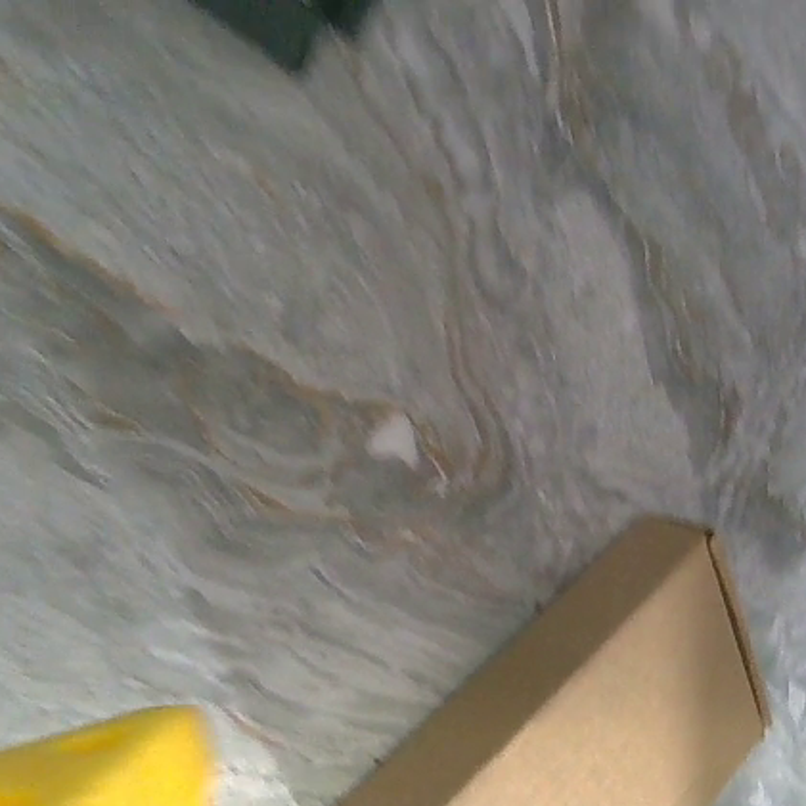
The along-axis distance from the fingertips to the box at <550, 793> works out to 14.3 centimetres.
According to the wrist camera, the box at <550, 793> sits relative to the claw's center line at 17.6 centimetres down.
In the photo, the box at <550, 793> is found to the right of the gripper.
